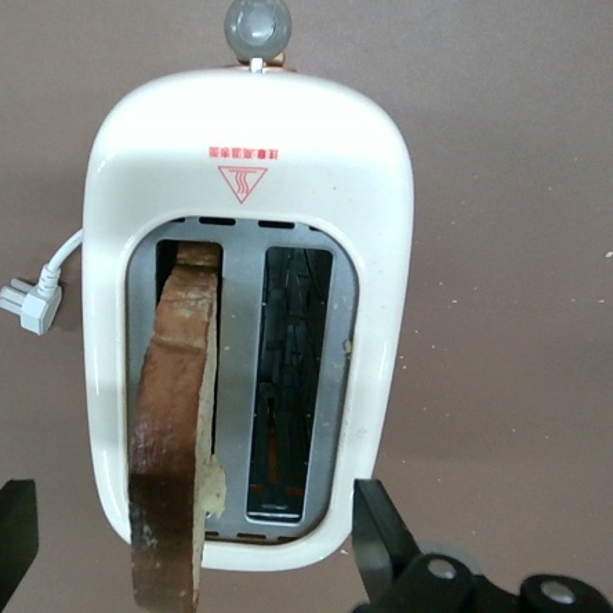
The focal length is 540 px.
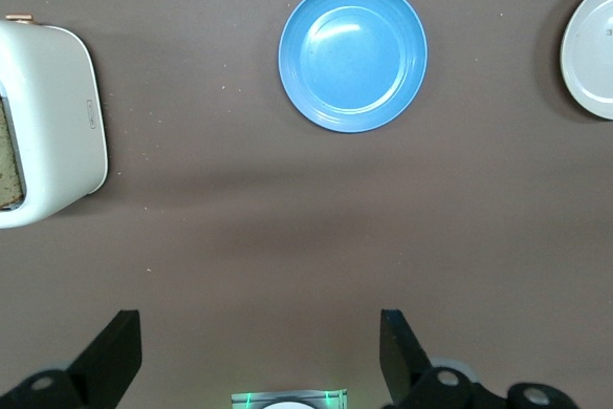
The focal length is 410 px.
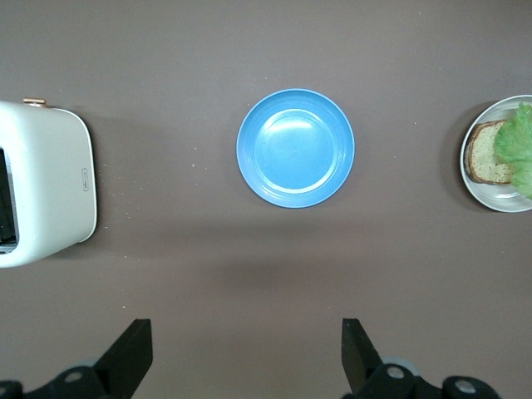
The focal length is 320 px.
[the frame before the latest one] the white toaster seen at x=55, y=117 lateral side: Left.
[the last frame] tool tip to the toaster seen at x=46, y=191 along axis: 0.280 m.
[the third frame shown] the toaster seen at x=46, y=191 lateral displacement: 0.296 m left.
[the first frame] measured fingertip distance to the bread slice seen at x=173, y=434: 0.029 m.
